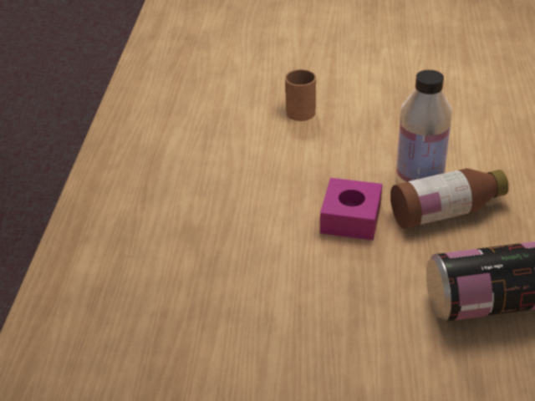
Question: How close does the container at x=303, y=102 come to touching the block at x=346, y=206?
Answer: Around 160mm.

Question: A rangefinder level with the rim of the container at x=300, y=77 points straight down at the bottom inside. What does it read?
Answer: Around 53mm.

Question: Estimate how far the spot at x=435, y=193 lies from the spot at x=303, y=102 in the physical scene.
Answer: Around 252mm.

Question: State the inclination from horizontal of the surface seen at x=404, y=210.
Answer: Around 89°.

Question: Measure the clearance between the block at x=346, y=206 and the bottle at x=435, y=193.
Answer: Around 10mm.

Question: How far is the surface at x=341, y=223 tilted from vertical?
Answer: Around 0°.

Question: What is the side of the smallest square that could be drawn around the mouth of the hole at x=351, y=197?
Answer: Around 30mm.

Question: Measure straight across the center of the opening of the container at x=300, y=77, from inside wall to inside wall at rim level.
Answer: Around 37mm.

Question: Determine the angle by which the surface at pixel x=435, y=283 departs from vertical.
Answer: Around 0°.

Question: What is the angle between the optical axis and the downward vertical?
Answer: Around 50°.

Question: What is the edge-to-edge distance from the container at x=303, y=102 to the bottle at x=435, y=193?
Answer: Around 204mm.

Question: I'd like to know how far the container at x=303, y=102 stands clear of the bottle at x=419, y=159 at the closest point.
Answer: Around 154mm.

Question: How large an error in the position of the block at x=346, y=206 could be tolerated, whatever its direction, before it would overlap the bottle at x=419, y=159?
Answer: Around 37mm.

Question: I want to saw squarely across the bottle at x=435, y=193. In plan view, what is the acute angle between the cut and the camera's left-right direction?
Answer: Around 74°.

